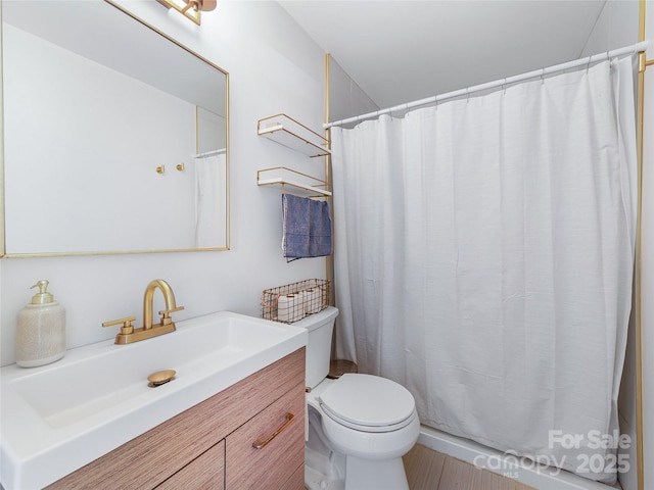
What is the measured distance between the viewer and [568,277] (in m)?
1.29

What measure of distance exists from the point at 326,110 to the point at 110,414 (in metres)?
1.93

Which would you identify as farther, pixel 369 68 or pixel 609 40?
pixel 369 68

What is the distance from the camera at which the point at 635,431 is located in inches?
46.3

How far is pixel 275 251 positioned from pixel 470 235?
1.02 m

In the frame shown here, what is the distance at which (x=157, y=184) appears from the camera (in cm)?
102

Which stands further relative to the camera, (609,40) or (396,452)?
(609,40)

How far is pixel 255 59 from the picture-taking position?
1.42 m

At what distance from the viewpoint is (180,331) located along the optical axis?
96 centimetres

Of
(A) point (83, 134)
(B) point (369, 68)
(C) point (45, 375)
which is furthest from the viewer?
(B) point (369, 68)

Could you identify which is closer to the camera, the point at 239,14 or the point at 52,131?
the point at 52,131

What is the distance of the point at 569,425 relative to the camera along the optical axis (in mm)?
1301

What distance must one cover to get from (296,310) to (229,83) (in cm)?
108

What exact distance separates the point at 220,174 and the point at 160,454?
3.22 feet

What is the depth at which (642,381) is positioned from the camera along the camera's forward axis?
1139 mm

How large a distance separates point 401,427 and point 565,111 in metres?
1.53

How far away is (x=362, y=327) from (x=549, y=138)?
4.62ft

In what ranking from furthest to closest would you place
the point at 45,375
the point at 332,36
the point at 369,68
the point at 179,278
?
1. the point at 369,68
2. the point at 332,36
3. the point at 179,278
4. the point at 45,375

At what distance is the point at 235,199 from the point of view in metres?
1.30

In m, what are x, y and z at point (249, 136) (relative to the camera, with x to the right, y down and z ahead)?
(-0.37, -0.52, 1.38)

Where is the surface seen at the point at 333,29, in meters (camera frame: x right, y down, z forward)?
(0.04, -1.30, 1.74)

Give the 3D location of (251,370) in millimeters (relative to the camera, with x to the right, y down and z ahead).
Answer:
(-197, 328, 754)

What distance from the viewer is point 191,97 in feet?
3.70
